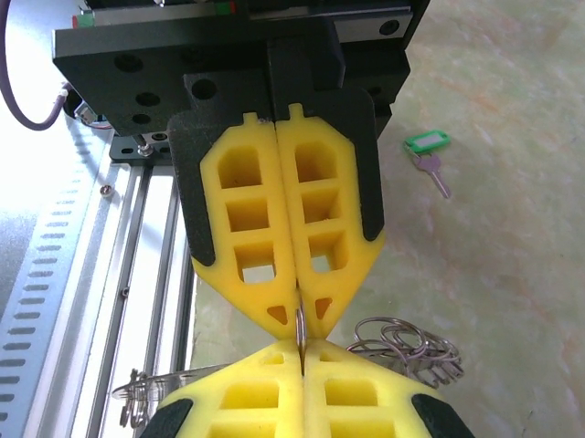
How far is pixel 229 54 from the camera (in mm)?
93

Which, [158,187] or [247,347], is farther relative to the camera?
[158,187]

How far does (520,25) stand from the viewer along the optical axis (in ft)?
1.435

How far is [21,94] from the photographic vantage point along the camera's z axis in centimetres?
37.6

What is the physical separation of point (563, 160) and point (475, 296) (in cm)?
17.6

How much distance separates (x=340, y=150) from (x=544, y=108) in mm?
383

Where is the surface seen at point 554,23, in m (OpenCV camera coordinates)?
(0.323, -0.245, 0.439)

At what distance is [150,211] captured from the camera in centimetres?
30.5

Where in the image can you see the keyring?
(403,345)

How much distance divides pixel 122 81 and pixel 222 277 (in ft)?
0.195

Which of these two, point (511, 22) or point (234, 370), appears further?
point (511, 22)

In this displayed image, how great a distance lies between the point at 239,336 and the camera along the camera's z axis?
0.254 meters

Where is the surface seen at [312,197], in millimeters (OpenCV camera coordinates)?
(4, -6, 94)

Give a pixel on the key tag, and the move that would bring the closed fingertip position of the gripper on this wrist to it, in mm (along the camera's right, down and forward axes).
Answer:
(427, 141), offset (124, -111, 245)

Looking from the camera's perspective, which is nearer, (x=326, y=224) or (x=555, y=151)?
(x=326, y=224)

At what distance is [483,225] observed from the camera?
0.299 m

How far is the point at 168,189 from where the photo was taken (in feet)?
1.036

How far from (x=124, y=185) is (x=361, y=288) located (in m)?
0.223

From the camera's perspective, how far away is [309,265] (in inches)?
3.68
